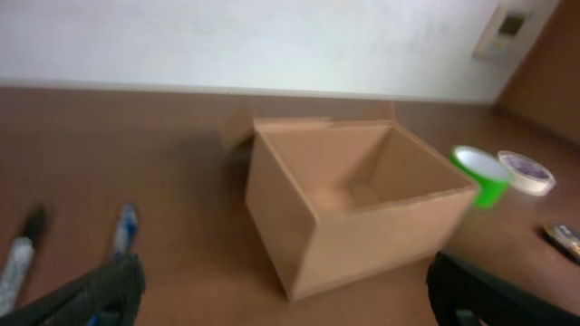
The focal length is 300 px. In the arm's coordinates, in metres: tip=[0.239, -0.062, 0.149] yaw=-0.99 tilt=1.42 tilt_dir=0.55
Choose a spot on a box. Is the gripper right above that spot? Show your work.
Box: pixel (359, 198)
Where the gripper would land: below the picture
Offset right in the picture ≈ 0.128 m
Offset up in the picture ≈ 0.242 m
Picture right, in the arm's axes = (cos(yaw), sin(yaw)) = (cos(-0.99), sin(-0.99)) = (0.549, -0.836)
Picture up, in the arm's axes = (-sin(yaw), cos(yaw)) = (0.836, 0.549)
Move = offset right × picture right + offset up × picture up = 0.128 × (0.549, -0.836) + 0.242 × (0.836, 0.549) = (0.273, 0.026) m
Goal = tip + move = (0.239, -0.062) + (0.273, 0.026) = (0.512, -0.036) m
Distance to move = √(0.273² + 0.026²) = 0.274 m
Lined up (within 0.02 m)? 0.274 ≥ 0.02, so no
